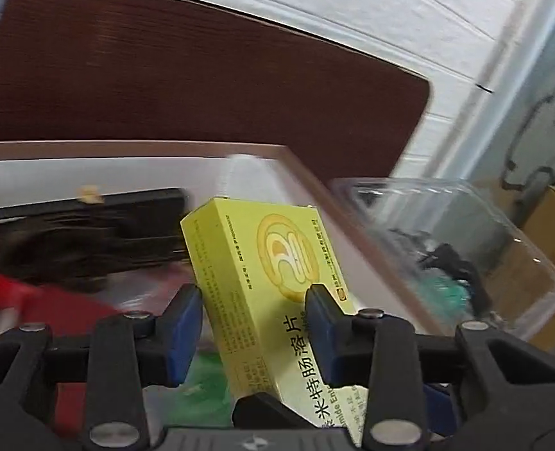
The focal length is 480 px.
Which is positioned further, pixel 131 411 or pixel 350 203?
pixel 350 203

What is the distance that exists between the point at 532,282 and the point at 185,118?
488 mm

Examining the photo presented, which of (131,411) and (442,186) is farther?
(442,186)

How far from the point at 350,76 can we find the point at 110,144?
0.24 meters

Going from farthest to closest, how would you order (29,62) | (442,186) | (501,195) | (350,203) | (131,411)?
(501,195) > (442,186) > (350,203) > (29,62) > (131,411)

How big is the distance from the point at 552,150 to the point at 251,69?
1.11 m

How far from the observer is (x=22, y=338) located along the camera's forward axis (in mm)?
87

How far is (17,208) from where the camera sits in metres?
0.26

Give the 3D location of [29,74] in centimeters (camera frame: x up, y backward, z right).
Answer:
(9.8, -27.5, -16.5)

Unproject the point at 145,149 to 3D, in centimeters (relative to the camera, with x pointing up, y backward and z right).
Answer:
(5.9, -35.9, -10.3)

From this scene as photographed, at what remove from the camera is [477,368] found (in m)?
0.08

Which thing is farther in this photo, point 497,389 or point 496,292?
point 496,292

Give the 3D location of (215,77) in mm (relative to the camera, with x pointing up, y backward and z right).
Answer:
(117, -365, -49)

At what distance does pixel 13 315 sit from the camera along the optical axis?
24.3 centimetres

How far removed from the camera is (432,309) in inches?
13.89

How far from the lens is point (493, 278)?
0.61 meters

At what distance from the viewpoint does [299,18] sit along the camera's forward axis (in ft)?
1.39

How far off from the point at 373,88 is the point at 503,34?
0.36 meters

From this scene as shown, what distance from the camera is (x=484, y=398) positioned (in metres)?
0.07

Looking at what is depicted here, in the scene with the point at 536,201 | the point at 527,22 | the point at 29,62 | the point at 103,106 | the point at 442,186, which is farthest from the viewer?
the point at 536,201

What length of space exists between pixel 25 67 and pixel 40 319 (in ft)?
0.54

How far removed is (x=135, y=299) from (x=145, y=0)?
0.20 m

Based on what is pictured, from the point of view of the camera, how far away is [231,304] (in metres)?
0.15
